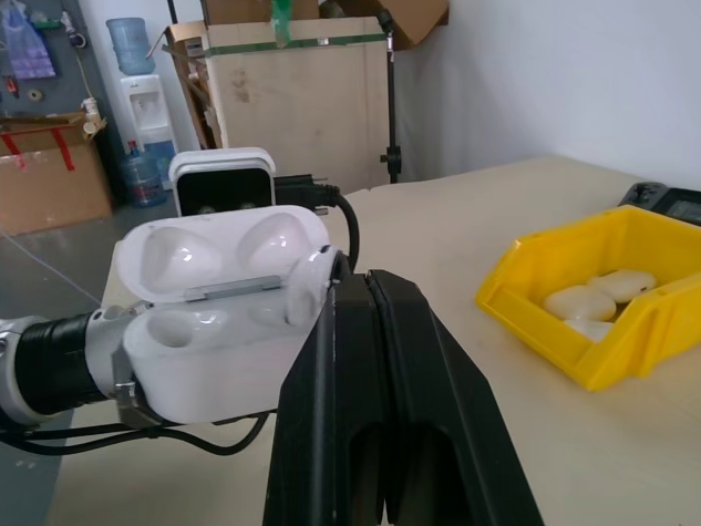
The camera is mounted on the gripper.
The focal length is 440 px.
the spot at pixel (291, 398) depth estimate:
2.5 in
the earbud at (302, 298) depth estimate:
4.6 in
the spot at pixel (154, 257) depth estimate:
5.0 in
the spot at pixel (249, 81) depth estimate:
35.5 in
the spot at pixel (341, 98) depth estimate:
38.5 in
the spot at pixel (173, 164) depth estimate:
7.1 in
